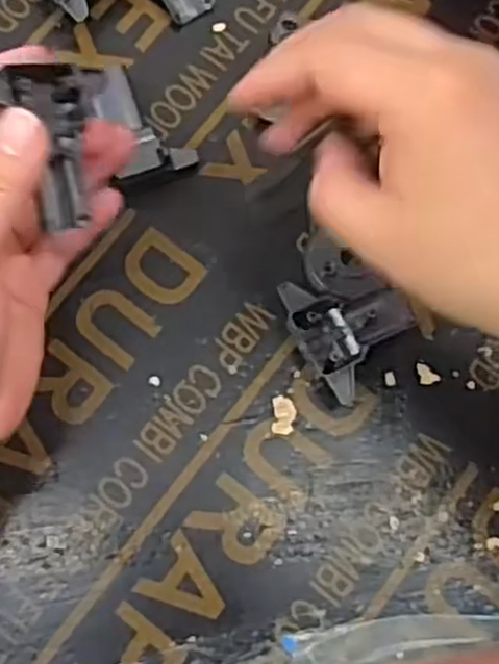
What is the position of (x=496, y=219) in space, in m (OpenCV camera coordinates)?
(0.074, -0.034, 0.255)

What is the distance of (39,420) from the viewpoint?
0.359 metres

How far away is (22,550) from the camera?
1.132 feet

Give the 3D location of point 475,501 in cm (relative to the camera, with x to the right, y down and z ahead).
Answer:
(10.0, 7.6, 36.9)

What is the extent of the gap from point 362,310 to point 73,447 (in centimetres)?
14.6

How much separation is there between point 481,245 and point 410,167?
33 millimetres

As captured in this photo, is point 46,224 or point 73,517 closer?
point 46,224

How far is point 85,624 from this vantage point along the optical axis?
341 mm

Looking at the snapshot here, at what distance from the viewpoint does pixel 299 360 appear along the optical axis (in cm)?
37.7

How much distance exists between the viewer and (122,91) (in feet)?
1.276

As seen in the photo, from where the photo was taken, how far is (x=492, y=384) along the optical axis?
0.381m

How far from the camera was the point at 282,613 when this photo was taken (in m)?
0.349

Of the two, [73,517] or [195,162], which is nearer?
[73,517]

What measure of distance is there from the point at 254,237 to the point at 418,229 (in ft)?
0.438

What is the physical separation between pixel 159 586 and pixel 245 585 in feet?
0.123

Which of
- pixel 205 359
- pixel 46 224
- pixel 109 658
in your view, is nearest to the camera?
pixel 46 224

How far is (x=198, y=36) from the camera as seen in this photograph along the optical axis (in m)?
0.418

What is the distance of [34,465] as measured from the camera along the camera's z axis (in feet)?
1.162

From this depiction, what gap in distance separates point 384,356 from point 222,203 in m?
0.106

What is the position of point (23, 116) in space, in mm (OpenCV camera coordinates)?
(-78, -73, 272)

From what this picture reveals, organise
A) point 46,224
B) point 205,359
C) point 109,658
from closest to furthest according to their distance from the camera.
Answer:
point 46,224 → point 109,658 → point 205,359

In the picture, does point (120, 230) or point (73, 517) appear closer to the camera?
point (73, 517)

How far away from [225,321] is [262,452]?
0.063 m
